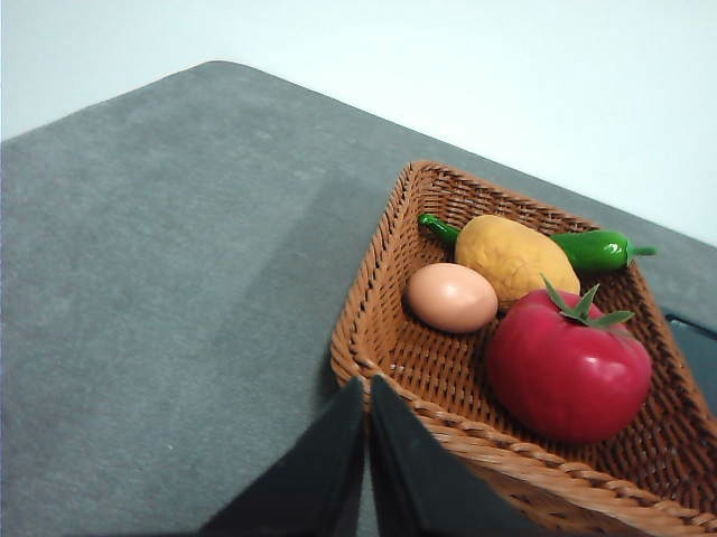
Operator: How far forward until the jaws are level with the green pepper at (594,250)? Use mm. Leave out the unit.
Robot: 267
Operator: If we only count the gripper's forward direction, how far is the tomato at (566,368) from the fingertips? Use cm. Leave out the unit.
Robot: 11.0
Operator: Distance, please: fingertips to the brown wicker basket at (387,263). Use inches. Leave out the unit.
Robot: 6.5
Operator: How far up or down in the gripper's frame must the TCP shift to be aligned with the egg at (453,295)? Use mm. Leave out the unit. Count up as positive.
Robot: -54
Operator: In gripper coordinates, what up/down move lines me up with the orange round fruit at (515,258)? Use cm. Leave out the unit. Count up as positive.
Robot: -4.3
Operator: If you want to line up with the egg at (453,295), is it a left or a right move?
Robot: right
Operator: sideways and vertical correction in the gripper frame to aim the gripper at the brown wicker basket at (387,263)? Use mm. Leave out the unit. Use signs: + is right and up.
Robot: [10, -26]
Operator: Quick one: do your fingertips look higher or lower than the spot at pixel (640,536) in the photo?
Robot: higher
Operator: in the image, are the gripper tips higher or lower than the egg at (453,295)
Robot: lower
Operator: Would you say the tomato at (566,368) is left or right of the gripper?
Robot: right
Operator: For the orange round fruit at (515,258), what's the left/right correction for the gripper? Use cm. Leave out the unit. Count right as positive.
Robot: 9.9
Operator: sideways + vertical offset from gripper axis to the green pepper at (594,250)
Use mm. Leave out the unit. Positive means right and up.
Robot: [173, -53]
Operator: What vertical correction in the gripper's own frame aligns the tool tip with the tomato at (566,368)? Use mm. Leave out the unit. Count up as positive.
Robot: -61
